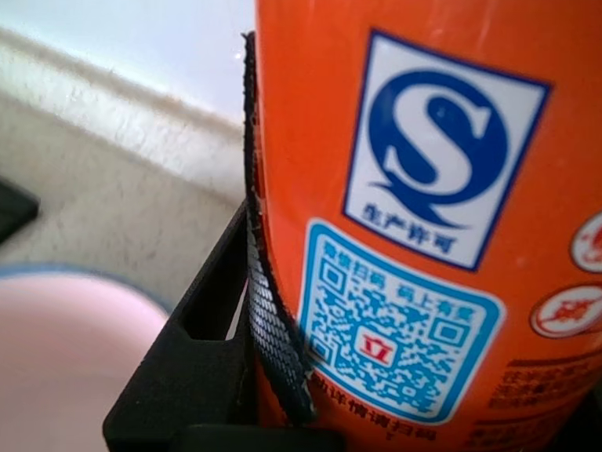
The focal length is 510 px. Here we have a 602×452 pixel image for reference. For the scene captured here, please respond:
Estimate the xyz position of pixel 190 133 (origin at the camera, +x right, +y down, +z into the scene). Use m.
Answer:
(-0.068, -0.058, 0.320)

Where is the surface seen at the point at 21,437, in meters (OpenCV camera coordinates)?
(-0.115, 0.087, 0.219)

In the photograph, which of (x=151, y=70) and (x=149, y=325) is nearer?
(x=149, y=325)

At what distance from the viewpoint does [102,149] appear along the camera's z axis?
35.0 centimetres

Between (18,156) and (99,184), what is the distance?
0.205ft

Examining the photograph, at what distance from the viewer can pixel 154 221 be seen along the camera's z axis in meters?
0.300

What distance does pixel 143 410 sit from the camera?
77 mm

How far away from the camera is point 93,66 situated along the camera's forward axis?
0.341 metres

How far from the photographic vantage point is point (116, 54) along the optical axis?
32.8 centimetres

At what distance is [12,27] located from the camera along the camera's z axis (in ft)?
1.204

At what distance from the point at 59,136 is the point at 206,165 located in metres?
0.115

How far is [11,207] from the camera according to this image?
301 mm

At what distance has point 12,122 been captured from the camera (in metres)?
0.366

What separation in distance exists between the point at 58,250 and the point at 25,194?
5.2cm

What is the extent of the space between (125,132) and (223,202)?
0.085 meters

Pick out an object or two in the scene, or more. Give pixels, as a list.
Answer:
- bottle (467,160)
